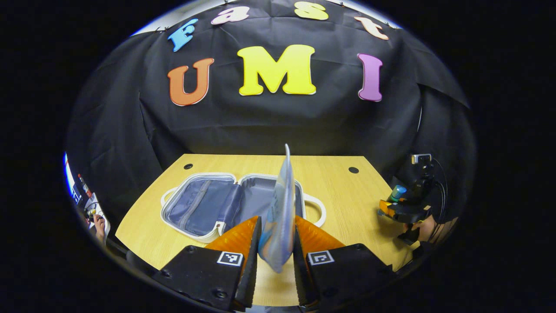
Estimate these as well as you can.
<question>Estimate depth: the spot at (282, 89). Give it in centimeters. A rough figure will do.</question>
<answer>~53 cm</answer>
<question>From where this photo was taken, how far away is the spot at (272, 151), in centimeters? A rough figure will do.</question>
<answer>~71 cm</answer>
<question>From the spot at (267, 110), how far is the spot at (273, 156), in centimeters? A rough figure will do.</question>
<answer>~27 cm</answer>
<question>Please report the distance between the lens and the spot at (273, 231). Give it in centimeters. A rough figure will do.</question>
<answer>~10 cm</answer>
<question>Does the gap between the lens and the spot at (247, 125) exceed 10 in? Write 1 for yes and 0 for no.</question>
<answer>1</answer>
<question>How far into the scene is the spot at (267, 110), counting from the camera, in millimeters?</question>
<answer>~591 mm</answer>
